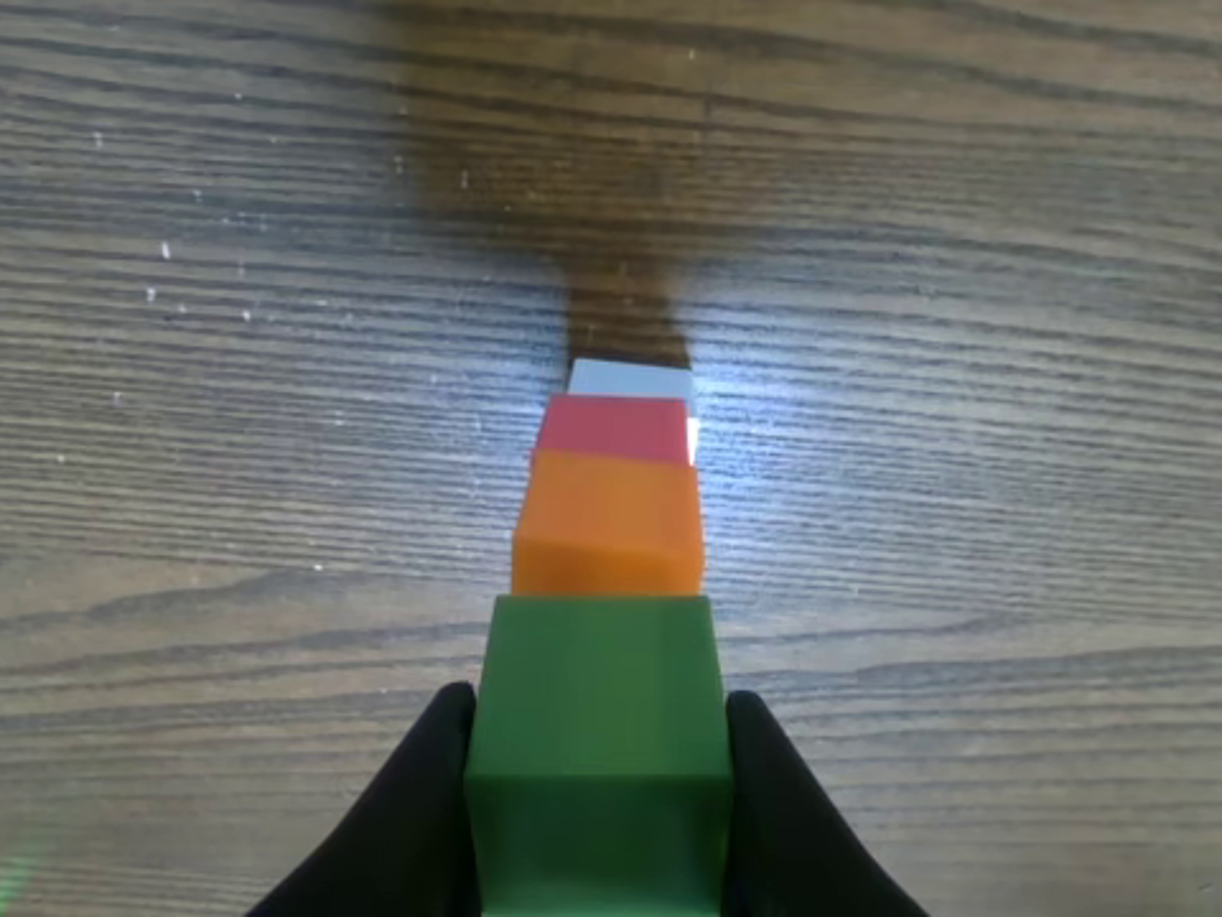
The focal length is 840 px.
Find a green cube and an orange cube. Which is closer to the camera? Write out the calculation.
Green cube: at (599, 762), depth ≈ 8.1 cm
Orange cube: at (609, 526), depth ≈ 11.9 cm
Depths: 8.1 < 11.9
Closer to the camera: green cube
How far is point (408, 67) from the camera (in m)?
0.157
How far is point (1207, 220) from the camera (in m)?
0.164
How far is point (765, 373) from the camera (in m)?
0.182
